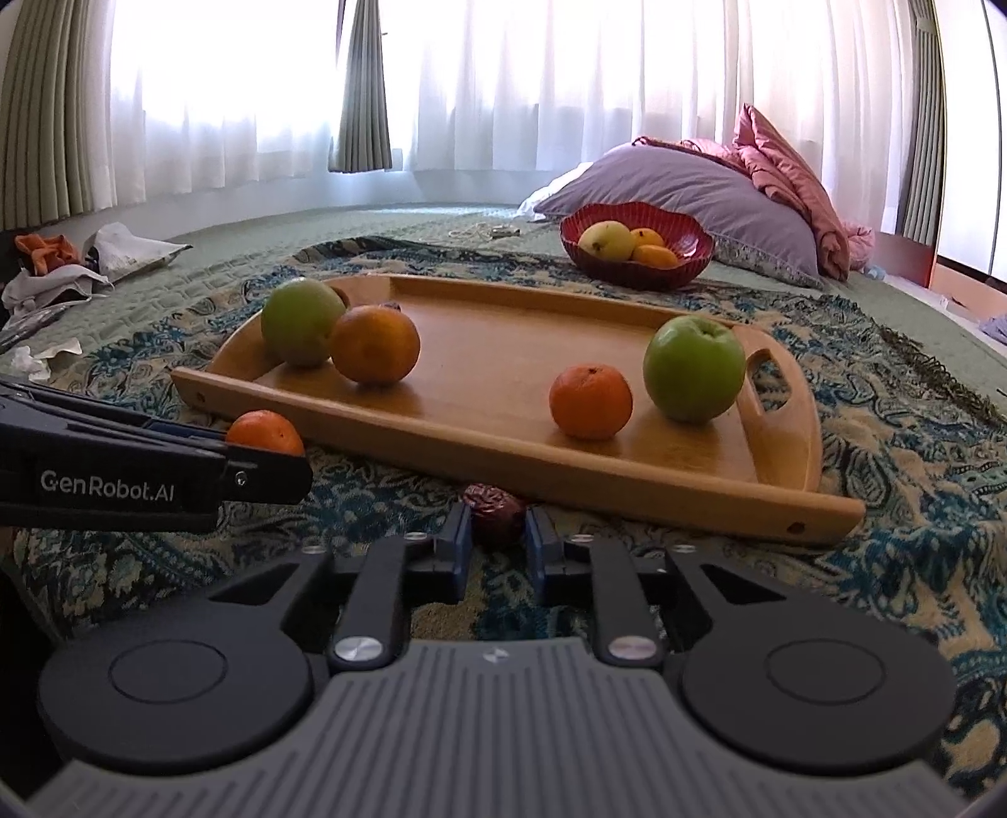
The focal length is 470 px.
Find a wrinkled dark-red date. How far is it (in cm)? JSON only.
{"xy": [495, 507], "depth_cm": 14.7}
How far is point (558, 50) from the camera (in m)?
1.371
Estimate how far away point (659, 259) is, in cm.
57.5
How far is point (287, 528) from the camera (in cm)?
17.2
